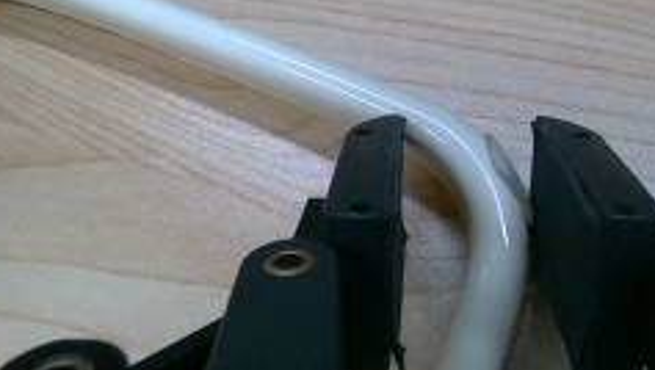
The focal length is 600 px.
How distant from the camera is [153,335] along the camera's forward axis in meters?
0.12

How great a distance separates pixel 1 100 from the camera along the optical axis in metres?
0.14

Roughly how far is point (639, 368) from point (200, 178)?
0.09 metres

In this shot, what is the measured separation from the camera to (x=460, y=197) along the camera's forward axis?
9.1 cm

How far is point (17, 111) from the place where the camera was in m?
0.14

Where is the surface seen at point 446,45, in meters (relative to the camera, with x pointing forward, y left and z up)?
(0.128, -0.026, 0.031)

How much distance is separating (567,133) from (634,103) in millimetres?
41

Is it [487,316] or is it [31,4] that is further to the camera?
[31,4]

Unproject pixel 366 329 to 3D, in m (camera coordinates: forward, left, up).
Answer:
(0.075, -0.005, -0.017)

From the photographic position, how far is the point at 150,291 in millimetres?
120

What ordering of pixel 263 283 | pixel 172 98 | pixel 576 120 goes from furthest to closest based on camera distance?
pixel 172 98, pixel 576 120, pixel 263 283

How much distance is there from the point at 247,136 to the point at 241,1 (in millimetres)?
37

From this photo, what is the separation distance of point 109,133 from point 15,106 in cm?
2.5

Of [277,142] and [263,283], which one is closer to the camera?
[263,283]

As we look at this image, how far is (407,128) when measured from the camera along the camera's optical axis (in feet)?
0.30

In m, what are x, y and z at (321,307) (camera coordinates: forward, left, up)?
(0.062, 0.000, -0.012)

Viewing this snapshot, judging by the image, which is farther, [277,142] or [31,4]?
[31,4]

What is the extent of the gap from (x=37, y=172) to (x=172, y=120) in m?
0.03

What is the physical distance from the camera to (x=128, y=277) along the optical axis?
0.12 metres

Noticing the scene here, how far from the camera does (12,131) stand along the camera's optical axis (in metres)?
0.14

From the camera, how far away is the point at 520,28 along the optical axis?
4.97 inches

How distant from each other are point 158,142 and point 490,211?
0.08m

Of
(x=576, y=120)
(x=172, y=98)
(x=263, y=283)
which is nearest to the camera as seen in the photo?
(x=263, y=283)
